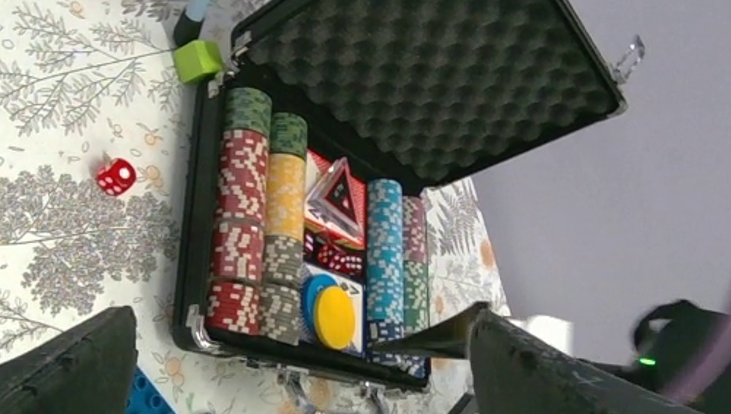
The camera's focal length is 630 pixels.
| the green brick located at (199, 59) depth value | 0.456 metres. |
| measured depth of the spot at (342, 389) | 0.546 metres. |
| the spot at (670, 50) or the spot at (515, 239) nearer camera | The spot at (670, 50). |
